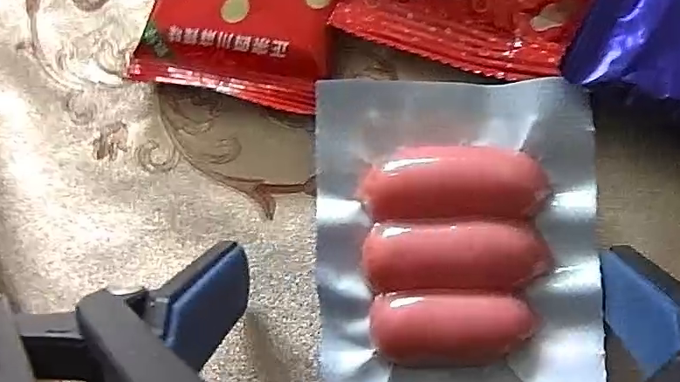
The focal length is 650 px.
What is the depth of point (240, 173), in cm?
16.2
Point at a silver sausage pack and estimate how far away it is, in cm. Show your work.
Pixel: (456, 257)
Edge pixels: (316, 262), (597, 260)
Size in pixels = √((597 − 316)² + (262 − 260)²) = 281 px
Actual size ≈ 6.2 cm
Depth = focal length × actual size / size in pixels = 650 × 6.2 / 281 = 14.3 cm
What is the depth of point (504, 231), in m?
0.135
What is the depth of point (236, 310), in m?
0.129
